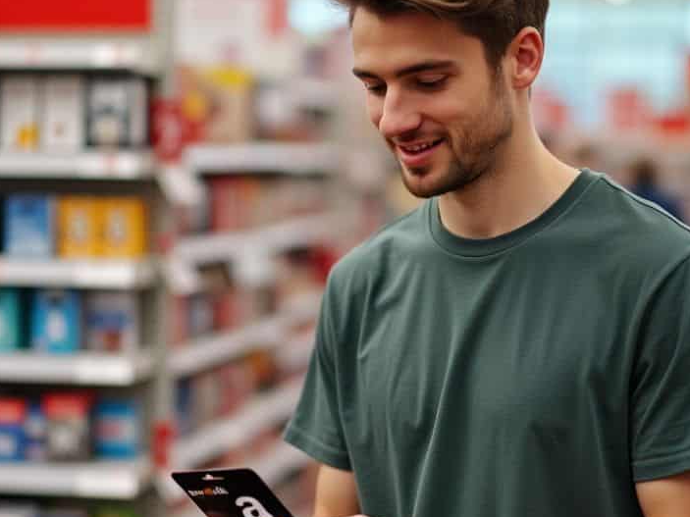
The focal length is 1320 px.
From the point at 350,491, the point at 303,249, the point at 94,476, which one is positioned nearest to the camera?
the point at 350,491

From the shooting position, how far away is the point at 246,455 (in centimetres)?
564

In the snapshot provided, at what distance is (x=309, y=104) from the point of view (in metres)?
7.05

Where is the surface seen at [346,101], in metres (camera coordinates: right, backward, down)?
(0.01, -7.55, -0.90)

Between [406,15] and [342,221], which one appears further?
[342,221]

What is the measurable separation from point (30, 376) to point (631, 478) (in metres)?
2.60

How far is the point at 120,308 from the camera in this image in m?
4.05

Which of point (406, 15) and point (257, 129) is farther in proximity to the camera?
point (257, 129)

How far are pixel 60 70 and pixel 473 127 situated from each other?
2604 mm

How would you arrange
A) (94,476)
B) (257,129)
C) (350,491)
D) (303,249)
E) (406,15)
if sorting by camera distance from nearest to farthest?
(406,15)
(350,491)
(94,476)
(257,129)
(303,249)

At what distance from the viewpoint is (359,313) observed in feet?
6.58

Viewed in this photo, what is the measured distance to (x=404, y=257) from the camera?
1.96 meters

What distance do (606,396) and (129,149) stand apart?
2553mm

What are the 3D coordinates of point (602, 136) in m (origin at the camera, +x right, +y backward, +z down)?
(3.70, -18.90, -1.75)

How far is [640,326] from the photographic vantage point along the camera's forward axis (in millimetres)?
1708

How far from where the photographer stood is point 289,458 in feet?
20.2

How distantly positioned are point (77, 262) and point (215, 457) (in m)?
1.42

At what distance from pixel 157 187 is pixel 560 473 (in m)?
2.58

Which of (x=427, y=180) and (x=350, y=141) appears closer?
(x=427, y=180)

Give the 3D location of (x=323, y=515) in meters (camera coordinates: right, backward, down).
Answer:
(-0.03, -2.04, 0.40)

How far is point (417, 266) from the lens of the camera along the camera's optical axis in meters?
1.93

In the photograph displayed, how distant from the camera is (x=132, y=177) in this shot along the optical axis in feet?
12.9

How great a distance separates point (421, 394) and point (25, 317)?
251cm
